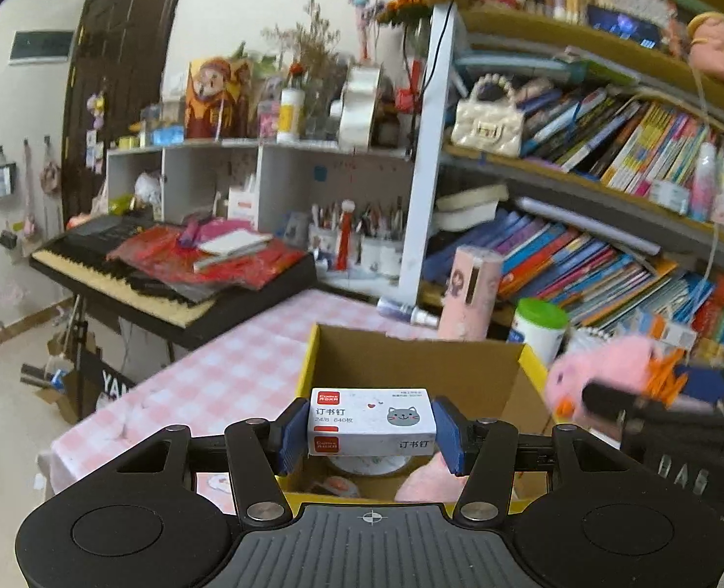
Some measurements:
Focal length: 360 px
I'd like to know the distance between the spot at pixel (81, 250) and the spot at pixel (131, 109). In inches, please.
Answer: 36.5 inches
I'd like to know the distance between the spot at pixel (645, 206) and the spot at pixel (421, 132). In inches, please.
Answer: 16.8 inches
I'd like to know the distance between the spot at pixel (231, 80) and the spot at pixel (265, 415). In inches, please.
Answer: 32.6 inches
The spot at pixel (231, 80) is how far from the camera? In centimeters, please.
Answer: 78.6 centimeters
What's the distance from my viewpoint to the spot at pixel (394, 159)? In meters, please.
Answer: 0.933 meters
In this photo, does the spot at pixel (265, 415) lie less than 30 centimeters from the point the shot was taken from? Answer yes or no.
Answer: no
